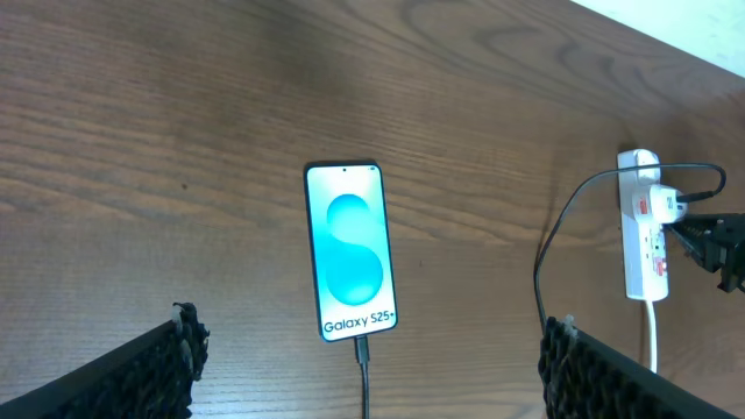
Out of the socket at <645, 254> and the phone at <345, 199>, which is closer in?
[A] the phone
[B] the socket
A
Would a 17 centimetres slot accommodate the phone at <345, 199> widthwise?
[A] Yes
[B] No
A
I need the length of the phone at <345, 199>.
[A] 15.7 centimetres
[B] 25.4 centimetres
A
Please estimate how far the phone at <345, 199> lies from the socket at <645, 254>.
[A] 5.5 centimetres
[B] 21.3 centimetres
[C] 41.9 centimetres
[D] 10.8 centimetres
C
